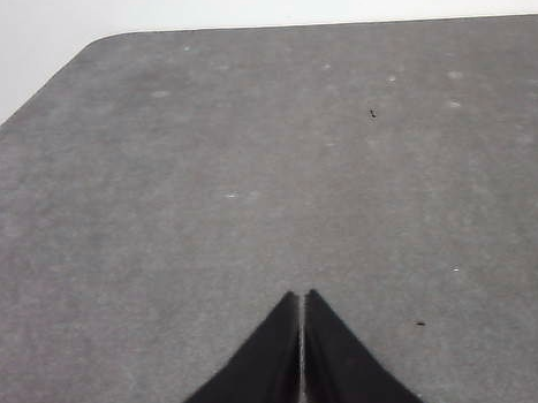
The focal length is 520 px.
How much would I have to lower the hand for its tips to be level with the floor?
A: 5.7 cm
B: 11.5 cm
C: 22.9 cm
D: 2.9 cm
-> B: 11.5 cm
